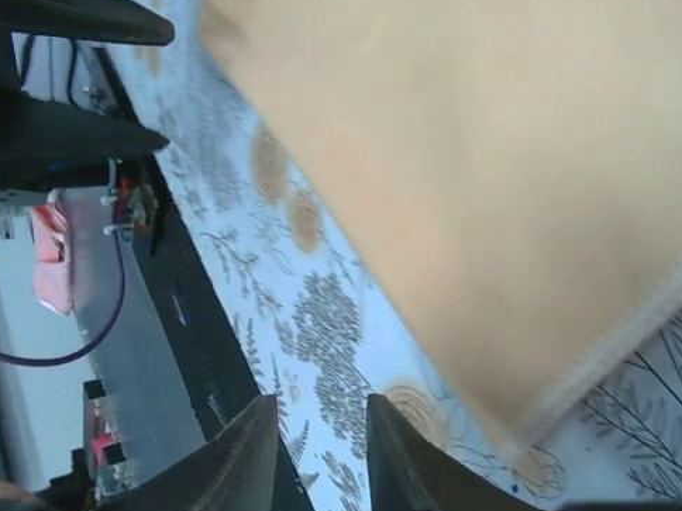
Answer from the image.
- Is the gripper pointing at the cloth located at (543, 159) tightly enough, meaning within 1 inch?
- no
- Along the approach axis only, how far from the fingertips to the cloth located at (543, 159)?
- approximately 4.4 centimeters
